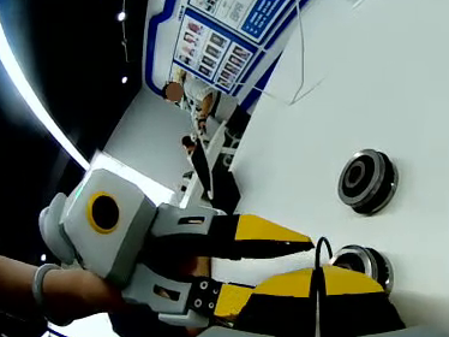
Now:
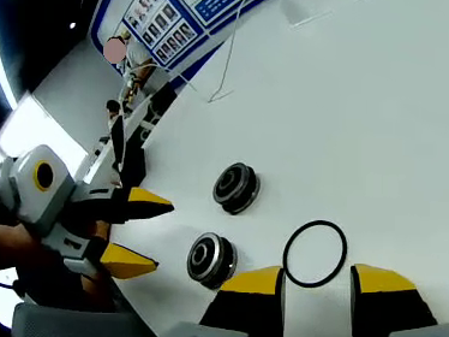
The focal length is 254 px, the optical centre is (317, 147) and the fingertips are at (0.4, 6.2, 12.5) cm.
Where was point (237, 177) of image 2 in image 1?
[369, 168]
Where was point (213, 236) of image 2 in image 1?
[356, 249]
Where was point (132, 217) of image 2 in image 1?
[249, 256]
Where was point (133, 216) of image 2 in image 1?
[250, 254]
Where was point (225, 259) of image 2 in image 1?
[380, 275]
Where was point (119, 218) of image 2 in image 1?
[230, 255]
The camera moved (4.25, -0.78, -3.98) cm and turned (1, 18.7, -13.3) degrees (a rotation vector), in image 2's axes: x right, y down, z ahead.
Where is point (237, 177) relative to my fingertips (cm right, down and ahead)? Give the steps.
In image 1: (369, 168)
Lens distortion: too large to triangulate
Depth: about 20.4 cm
Right of the camera: about -6.8 cm
Down from the camera: about 2.5 cm
Offset = (right, down, depth) - fingertips = (-6.8, 2.5, 20.4) - (0.4, 6.2, 12.5) = (-7.2, -3.7, 7.9) cm
Between the fingers? no
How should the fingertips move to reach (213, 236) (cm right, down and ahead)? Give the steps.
In image 1: (356, 249)
Lens distortion: too large to triangulate
Depth: about 17.2 cm
Right of the camera: about -7.9 cm
Down from the camera: about 6.7 cm
Offset = (right, down, depth) - fingertips = (-7.9, 6.7, 17.2) - (0.4, 6.2, 12.5) = (-8.3, 0.5, 4.7) cm
Between the fingers? no
